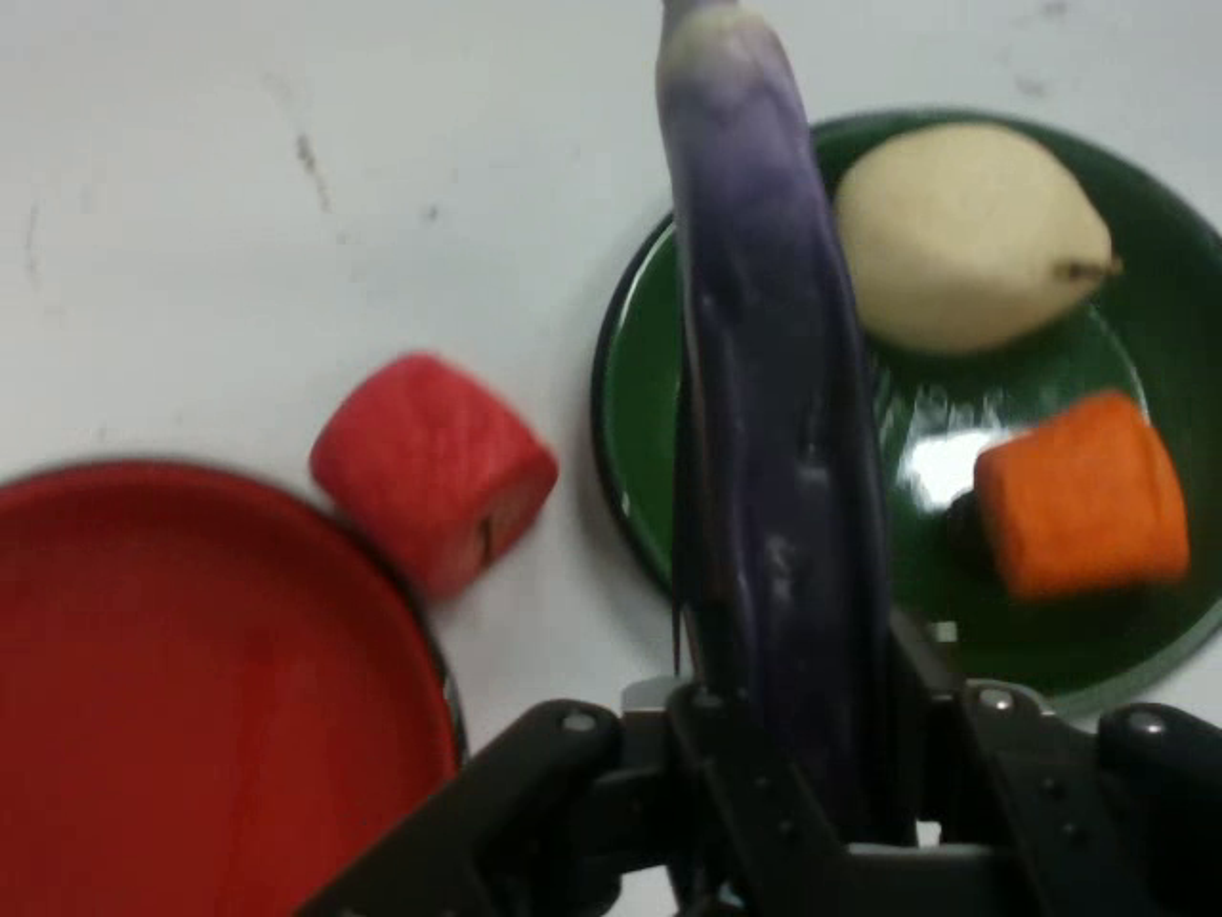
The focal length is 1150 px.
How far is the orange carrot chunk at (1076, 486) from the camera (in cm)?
33.6
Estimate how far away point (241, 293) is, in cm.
44.8
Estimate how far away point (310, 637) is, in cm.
38.5
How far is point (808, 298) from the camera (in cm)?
16.7
